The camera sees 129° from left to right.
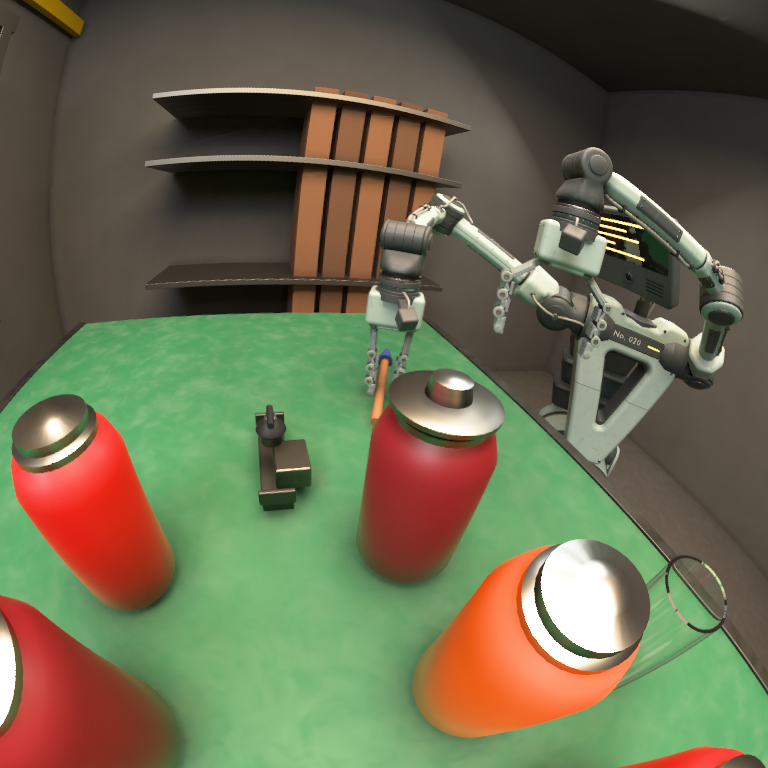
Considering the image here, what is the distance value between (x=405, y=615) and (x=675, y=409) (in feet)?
7.731

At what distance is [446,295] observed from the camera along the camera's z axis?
216.9cm

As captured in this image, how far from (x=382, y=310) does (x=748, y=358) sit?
2.187 meters

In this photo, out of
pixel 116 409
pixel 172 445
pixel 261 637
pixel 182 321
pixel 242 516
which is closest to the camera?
pixel 261 637

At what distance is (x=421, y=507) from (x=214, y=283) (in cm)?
139.1

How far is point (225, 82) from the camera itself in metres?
1.110

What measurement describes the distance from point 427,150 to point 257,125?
0.878 meters

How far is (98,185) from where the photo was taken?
1.131m

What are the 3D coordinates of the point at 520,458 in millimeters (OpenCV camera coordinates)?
(206, 113, 479)

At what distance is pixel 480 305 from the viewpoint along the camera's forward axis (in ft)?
7.517

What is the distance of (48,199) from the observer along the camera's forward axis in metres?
1.010

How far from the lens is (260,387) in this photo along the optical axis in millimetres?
552

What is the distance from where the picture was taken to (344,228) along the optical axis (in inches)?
55.20

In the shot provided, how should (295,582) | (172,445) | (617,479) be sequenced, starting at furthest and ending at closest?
(617,479), (172,445), (295,582)

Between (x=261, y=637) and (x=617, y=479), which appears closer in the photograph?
(x=261, y=637)

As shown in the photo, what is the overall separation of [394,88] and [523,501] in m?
2.037

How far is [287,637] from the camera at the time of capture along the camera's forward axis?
22.2cm

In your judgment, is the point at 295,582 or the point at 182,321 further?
the point at 182,321

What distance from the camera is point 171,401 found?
47.5 centimetres

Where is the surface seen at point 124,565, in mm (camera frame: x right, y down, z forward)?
(-191, 134, 175)

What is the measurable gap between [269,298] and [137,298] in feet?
2.607

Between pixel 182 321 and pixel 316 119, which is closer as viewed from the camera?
pixel 182 321

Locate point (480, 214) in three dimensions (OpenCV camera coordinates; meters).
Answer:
(0.617, -1.084, 1.937)
